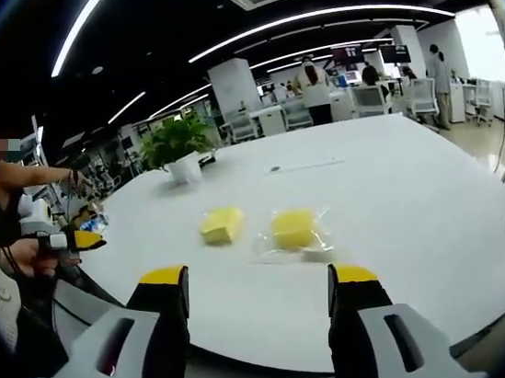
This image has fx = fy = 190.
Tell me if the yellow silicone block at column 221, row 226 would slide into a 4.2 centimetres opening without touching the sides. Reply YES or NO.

NO.

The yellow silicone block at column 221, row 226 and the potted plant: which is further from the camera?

The potted plant is farther.

